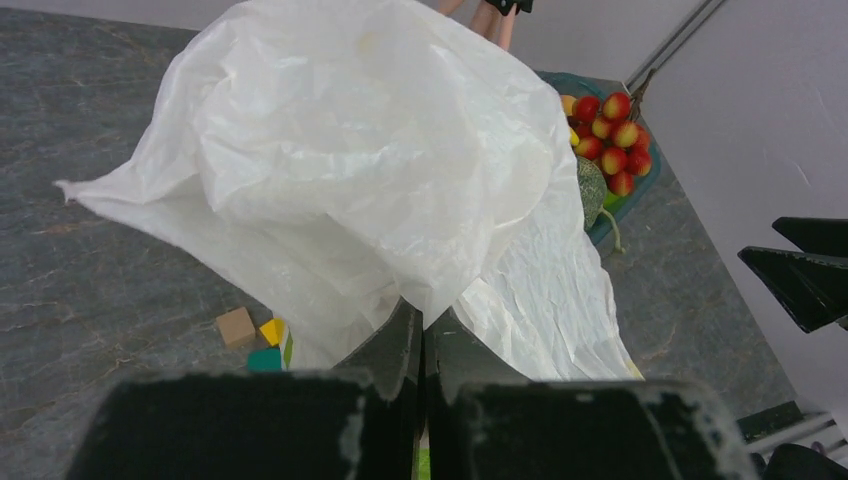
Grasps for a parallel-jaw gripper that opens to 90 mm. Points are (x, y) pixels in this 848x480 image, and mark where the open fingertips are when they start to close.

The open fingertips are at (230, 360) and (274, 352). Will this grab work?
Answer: No

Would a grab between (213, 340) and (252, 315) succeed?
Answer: Yes

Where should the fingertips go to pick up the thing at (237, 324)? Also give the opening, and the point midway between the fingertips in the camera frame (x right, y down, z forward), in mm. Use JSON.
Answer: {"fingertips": [[211, 342], [261, 322]], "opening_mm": 52, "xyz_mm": [-206, 96, 458]}

